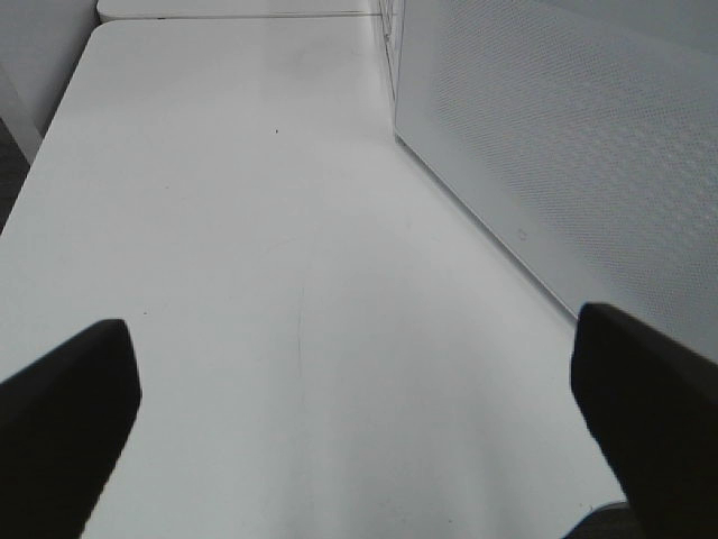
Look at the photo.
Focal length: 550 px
true distance point 466,152 to point 638,90: 16.7 cm
point 116,42 z-depth: 65.6 cm
point 638,90 z distance from camera: 29.0 cm
point 610,28 depth estimate: 29.2 cm
range point 590,135 to point 159,97: 44.3 cm
dist point 412,157 to point 610,28: 25.4 cm
